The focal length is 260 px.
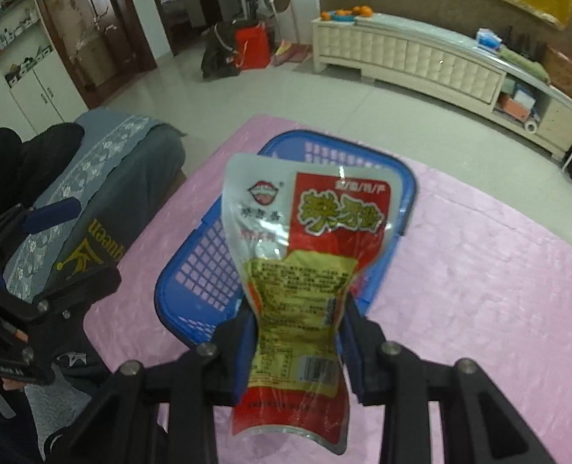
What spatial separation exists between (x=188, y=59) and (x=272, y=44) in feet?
3.390

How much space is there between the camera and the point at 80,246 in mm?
490

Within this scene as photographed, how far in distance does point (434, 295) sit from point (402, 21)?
1516 mm

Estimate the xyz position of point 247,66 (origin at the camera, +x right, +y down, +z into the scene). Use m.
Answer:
(-0.284, -1.158, 1.560)

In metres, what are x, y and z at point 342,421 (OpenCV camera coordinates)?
(0.023, 0.083, 0.090)

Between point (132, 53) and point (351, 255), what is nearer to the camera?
point (351, 255)

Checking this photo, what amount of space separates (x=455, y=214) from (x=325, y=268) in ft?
1.128

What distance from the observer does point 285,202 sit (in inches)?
4.41

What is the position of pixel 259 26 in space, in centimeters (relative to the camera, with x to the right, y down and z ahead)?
(-19.2, -135.7, 132.7)

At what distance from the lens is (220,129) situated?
1.245 meters

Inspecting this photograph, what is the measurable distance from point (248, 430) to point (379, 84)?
163.1 centimetres

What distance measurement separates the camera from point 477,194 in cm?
35.7

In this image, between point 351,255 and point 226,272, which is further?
point 226,272

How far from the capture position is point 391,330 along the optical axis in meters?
0.279

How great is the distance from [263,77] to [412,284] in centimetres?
163.9

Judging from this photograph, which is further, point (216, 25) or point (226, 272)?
point (216, 25)

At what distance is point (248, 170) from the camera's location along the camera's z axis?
11.2 cm

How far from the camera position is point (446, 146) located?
992 mm

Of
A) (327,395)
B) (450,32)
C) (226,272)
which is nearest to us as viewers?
(327,395)

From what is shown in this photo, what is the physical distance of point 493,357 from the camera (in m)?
0.230

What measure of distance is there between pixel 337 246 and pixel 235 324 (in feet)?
0.173

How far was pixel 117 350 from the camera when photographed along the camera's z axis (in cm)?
30.1

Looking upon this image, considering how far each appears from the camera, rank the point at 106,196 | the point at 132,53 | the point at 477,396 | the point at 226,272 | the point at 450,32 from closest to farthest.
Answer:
the point at 477,396, the point at 226,272, the point at 106,196, the point at 450,32, the point at 132,53
